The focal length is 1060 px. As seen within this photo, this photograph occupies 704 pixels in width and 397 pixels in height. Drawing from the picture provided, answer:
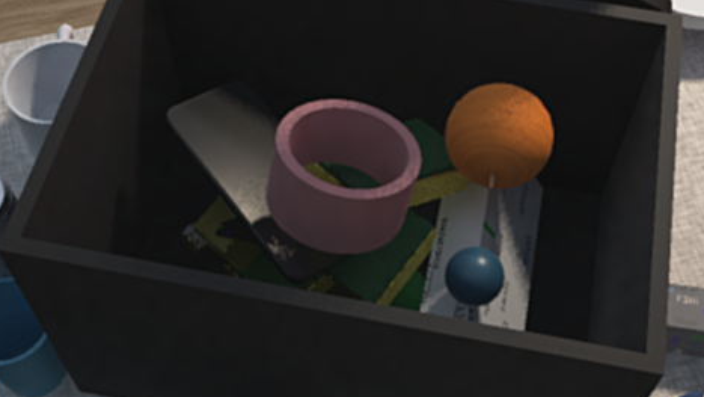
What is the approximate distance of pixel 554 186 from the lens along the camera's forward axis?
2.920ft

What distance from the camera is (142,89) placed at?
78.9 centimetres

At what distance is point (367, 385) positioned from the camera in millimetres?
674

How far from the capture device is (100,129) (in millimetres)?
716

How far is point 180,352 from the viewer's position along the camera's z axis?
2.269 feet

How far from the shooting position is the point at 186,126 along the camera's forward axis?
74.7 cm

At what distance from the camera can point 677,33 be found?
2.292 feet

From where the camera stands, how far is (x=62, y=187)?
0.67m
